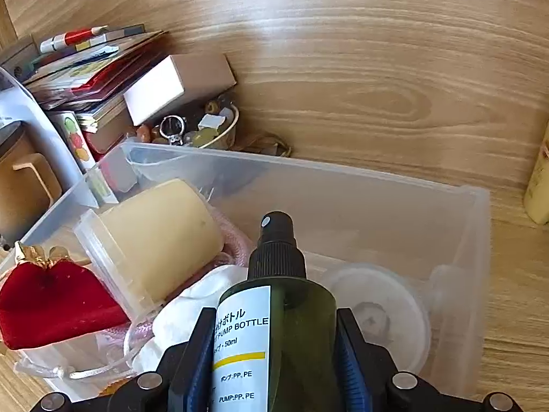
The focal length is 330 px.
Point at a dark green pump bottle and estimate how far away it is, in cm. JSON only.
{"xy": [277, 404], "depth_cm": 7.5}
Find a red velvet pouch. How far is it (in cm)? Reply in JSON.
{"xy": [51, 300], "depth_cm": 15.1}
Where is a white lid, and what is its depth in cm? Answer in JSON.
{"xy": [390, 315], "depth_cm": 14.2}
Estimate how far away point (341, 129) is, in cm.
28.0
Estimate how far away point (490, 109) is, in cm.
20.8
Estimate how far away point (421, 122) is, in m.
0.24
